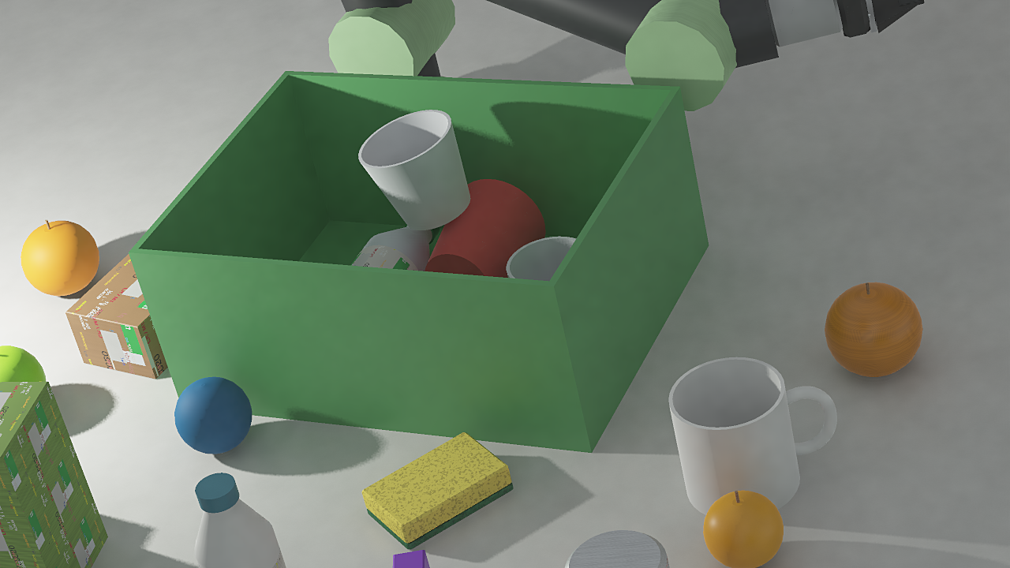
The sponge at pixel (437,490) — depth? A rough figure will do. Say it as you would aloud.
One hundred ninety-four centimetres.

Say which is more distant from the camera: the mug at pixel (746,446) or the cup at pixel (488,231).
The cup.

Give me the depth of pixel (1,409). A rough figure will do. Say it as you would aloud.
One hundred ninety centimetres.

depth of pixel (622,353)
A rough figure will do. Say it as you would aloud.
Two hundred two centimetres.

What depth does the camera see pixel (246,96) at? A rough figure will do. Say it as you would aloud.
Two hundred sixty centimetres.

I'd like the distance from the camera to the ball at pixel (213,415). A rough figure will do. Say it as you would aloud.
Two hundred four centimetres.

Would you say pixel (856,122) sits under 100 centimetres away from the camera? True or false?
False.

